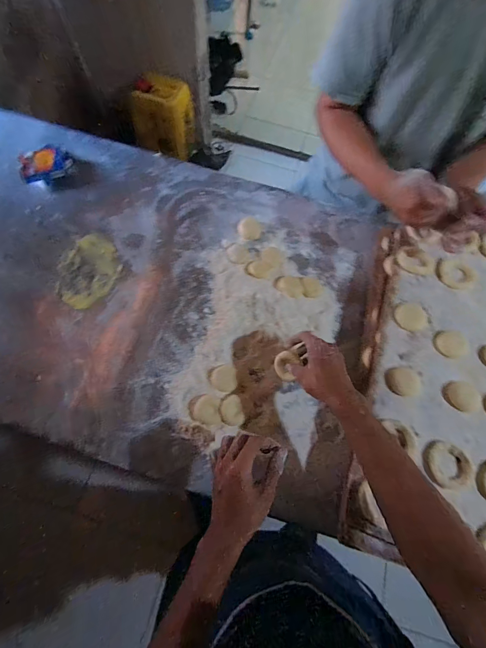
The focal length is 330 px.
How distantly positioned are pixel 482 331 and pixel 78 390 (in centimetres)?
71.1

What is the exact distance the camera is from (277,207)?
717mm

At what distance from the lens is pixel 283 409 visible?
56.8 cm

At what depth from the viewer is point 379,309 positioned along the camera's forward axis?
605 millimetres

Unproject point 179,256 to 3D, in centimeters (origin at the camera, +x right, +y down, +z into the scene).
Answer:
(-12.9, -13.8, 67.6)

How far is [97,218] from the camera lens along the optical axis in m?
0.687

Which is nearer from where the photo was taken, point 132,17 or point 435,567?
point 435,567

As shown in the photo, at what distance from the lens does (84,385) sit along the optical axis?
561mm

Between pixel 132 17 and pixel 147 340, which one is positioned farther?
pixel 132 17

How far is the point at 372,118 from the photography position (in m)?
0.619

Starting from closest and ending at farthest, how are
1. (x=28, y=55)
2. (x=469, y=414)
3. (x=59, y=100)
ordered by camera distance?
1. (x=469, y=414)
2. (x=28, y=55)
3. (x=59, y=100)

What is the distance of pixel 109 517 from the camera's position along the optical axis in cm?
46.9

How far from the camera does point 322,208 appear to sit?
2.377ft

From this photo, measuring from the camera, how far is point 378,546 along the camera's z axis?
0.465 meters

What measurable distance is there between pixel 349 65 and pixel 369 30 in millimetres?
51

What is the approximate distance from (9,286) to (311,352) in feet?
1.864

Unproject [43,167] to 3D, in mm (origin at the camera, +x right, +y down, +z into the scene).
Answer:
(-413, -324, 688)

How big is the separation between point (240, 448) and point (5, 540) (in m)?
0.287

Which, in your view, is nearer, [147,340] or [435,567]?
[435,567]

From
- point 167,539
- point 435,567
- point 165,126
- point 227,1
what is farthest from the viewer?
point 227,1

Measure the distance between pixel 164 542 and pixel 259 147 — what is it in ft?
6.387

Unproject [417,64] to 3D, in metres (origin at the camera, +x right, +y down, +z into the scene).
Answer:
(0.283, -0.420, 0.537)

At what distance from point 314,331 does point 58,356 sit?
46.0 cm
